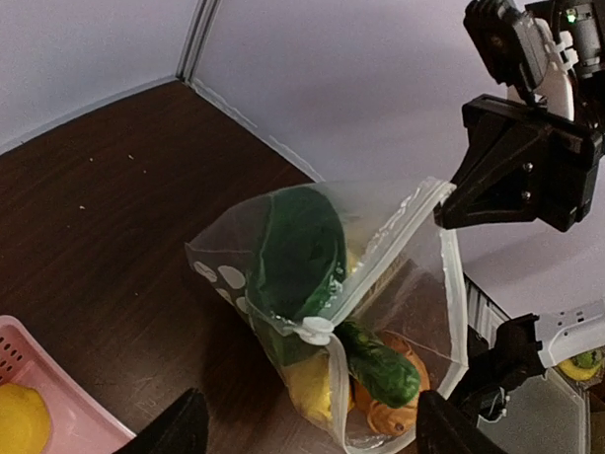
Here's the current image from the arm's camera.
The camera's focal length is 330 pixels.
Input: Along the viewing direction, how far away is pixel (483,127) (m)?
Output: 0.179 m
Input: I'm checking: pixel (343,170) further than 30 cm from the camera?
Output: yes
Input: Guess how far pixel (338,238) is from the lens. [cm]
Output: 17.0 cm
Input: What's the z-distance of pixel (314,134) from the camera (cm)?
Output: 59.7 cm
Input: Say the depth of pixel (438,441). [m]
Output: 0.071 m
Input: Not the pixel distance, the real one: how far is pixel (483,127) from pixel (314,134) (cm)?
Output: 44.1 cm
